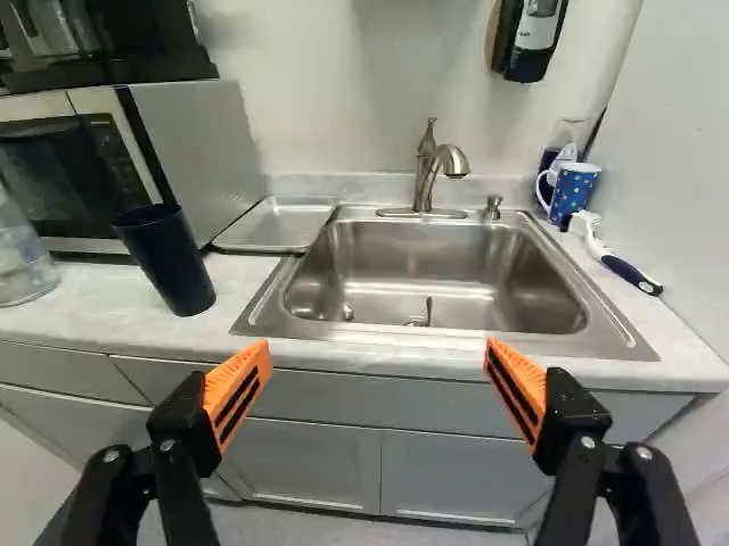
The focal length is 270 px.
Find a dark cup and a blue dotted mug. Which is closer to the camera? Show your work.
Dark cup: pixel (155, 233), depth ≈ 36.5 cm
Blue dotted mug: pixel (578, 176), depth ≈ 64.0 cm
Depths: 36.5 < 64.0
Closer to the camera: dark cup
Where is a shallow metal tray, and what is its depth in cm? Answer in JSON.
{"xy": [281, 224], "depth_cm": 74.6}
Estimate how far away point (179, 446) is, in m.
0.103
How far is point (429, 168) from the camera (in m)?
0.661
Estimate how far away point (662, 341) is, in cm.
40.1
